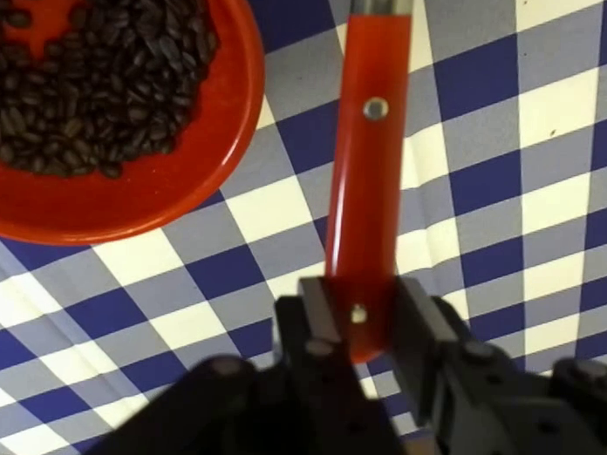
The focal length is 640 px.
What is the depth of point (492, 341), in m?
0.55
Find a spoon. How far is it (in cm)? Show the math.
Position in the image: (366, 161)
Opposite edges: (336, 145), (402, 150)
Size in the image = sqrt((402 - 336)^2 + (150 - 145)^2) = 66 px
True size ≈ 1.6 cm
Distance = focal length * true size / size in the image = 640 * 1.6 / 66 = 15.5 cm
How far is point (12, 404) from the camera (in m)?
0.50
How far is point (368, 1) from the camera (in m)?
0.15
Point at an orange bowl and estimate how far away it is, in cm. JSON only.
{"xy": [30, 207], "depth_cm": 30.9}
